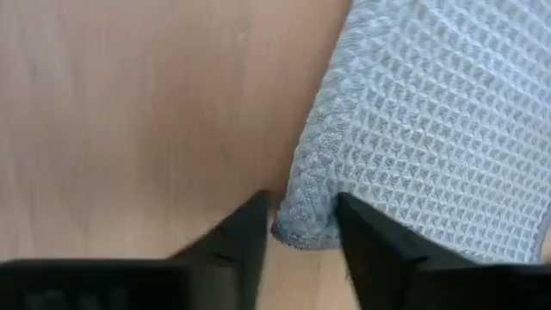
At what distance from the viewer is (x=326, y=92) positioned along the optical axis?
3.78 inches

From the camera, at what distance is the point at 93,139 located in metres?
0.082

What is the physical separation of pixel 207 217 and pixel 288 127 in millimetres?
44

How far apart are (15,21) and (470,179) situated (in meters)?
0.167

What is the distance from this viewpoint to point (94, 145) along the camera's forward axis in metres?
0.083

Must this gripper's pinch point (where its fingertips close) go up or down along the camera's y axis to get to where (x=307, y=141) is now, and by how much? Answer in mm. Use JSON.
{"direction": "up", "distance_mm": 25}

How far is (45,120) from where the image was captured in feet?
0.253

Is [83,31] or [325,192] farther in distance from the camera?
[325,192]

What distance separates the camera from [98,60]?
7.7cm

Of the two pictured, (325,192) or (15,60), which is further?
(325,192)

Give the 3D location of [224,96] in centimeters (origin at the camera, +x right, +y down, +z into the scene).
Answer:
(-1.8, -2.0, 9.1)

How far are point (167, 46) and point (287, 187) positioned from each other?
60mm

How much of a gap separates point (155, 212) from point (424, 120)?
0.106 metres

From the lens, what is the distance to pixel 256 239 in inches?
2.93

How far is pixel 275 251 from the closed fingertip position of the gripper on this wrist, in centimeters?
2.4

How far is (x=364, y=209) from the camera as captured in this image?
87 mm

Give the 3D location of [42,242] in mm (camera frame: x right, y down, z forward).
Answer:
(-74, 27, 87)

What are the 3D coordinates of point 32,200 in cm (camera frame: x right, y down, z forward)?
(-7.3, 1.3, 8.2)

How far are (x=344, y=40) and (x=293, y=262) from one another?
3.58 inches

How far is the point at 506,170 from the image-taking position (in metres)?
0.130

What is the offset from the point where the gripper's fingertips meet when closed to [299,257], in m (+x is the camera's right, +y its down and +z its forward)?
(-0.001, 0.025, 0.012)

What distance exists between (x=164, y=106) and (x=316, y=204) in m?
0.060

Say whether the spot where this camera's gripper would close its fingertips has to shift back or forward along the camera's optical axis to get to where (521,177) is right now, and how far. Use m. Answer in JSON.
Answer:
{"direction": "forward", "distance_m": 0.025}

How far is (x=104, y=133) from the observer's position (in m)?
0.083

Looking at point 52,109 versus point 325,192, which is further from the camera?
point 325,192
